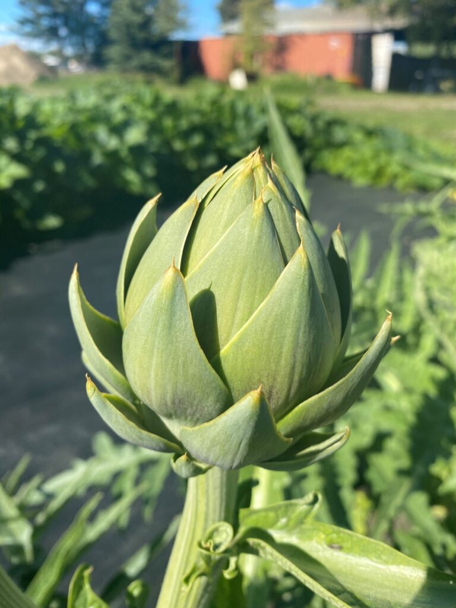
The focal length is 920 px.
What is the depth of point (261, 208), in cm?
29.9
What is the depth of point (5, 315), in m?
0.434
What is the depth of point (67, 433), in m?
0.392
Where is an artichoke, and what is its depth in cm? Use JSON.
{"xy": [227, 329], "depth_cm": 30.1}
